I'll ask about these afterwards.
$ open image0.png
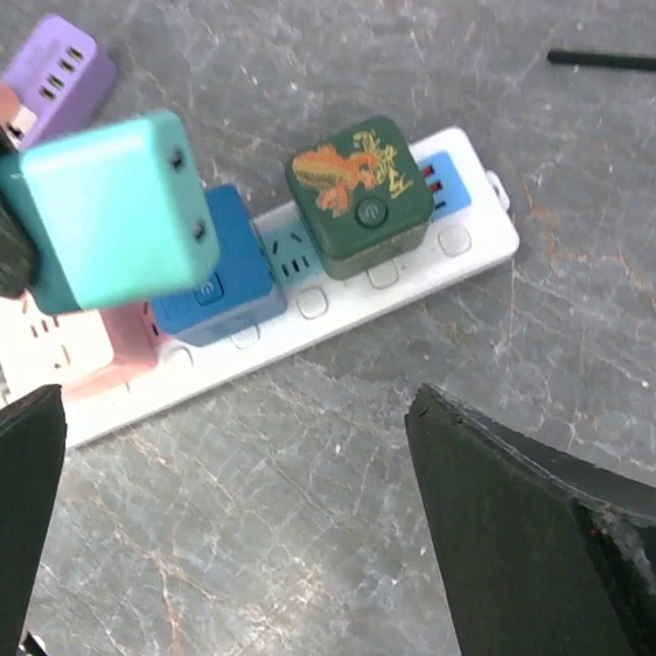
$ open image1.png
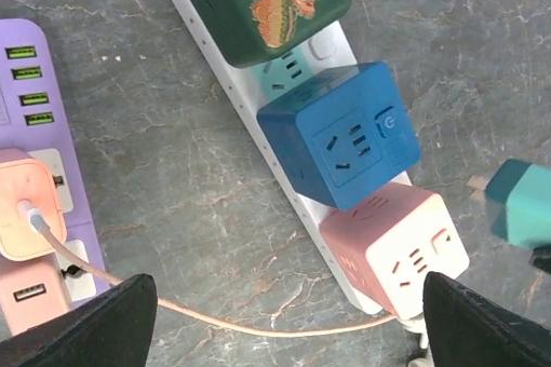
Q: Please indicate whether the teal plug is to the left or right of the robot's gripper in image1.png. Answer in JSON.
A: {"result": "right"}
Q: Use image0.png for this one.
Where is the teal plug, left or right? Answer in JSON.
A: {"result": "left"}
